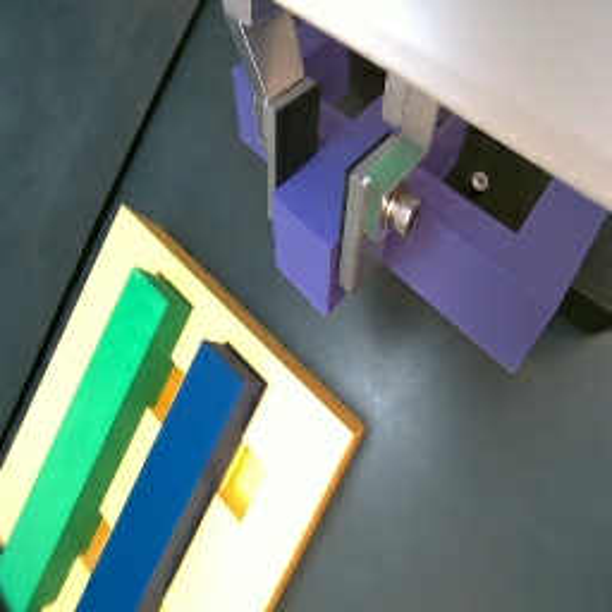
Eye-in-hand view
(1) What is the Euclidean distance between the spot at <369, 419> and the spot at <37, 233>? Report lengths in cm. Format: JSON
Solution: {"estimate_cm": 34}
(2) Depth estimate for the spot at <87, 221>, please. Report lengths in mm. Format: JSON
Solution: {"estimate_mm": 371}
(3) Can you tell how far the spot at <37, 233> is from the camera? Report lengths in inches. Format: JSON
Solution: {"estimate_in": 14}
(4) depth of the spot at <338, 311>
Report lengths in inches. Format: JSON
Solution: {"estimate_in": 12}
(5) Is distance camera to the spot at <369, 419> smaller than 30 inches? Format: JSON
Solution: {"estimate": true}
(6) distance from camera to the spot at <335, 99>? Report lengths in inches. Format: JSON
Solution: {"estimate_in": 10}
